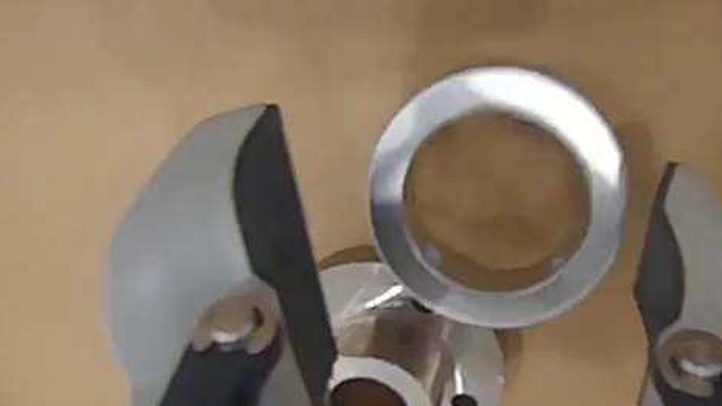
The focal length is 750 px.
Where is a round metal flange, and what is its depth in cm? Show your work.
Location: (509, 91)
Endpoints: (497, 67), (497, 327)
Size in the image = 327 - 67 = 260 px
Physical size ≈ 5.2 cm
Distance from the camera = focal length * physical size / size in the image = 750 * 5.2 / 260 = 15.0 cm
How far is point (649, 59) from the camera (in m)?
0.142
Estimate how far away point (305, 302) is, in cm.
11.2
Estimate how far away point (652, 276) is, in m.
0.115
